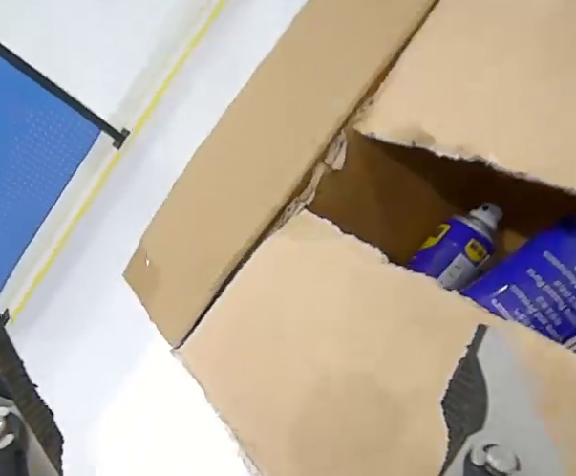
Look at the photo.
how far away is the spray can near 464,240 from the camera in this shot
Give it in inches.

I'd estimate 13 in.

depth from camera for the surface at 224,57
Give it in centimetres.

Around 249 cm.

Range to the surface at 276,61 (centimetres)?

38 cm.

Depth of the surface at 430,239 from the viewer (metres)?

Estimated at 0.35 m.

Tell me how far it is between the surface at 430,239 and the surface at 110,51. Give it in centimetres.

277 cm or so.

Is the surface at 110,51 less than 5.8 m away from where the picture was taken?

yes

